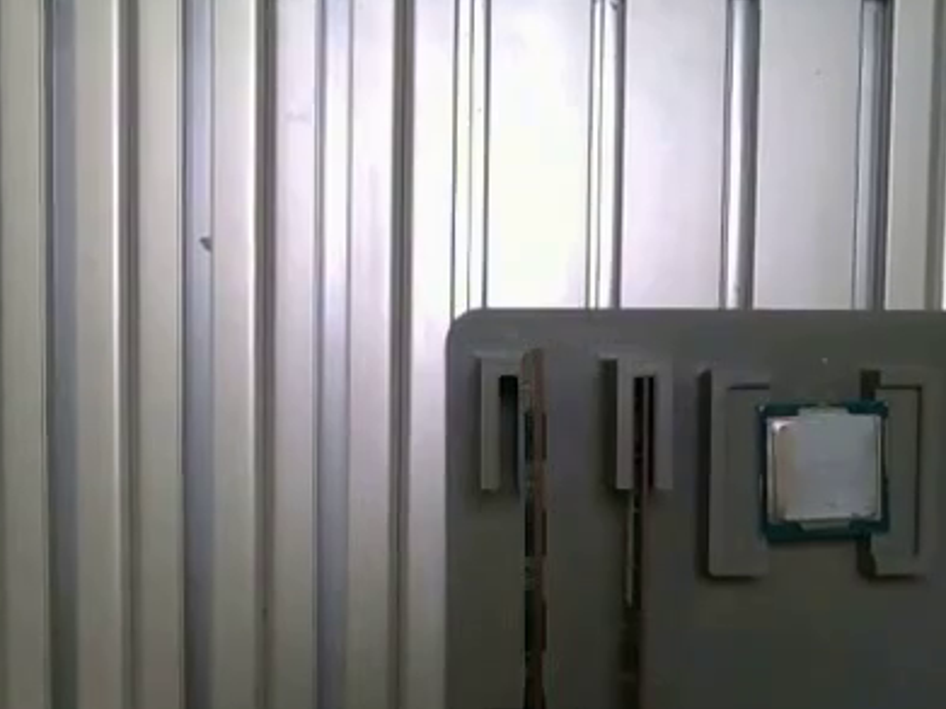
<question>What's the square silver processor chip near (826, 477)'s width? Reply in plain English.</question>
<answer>The physical width of the square silver processor chip near (826, 477) comes out to 3.3 cm.</answer>
